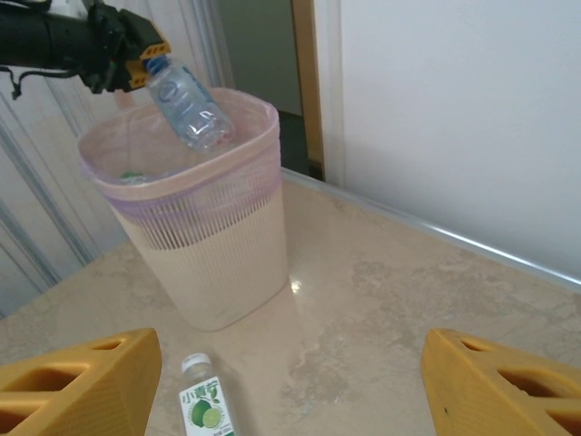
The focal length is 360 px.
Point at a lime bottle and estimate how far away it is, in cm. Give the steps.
Location: (206, 417)
Endpoints: (181, 407), (223, 392)
Apparent size = sqrt((223 - 181)^2 + (407 - 392)^2) = 45 px
Real size ≈ 5.4 cm
Distance from the camera = focal length * real size / apparent size = 360 * 5.4 / 45 = 43.2 cm
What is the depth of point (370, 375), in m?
0.49
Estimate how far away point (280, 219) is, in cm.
53.3
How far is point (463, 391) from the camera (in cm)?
7.4
